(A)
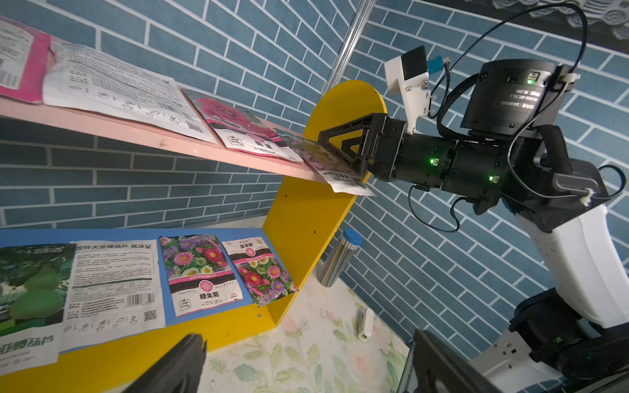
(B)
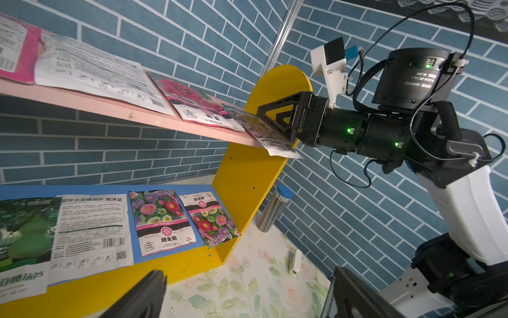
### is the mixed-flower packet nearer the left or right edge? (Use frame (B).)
Left.

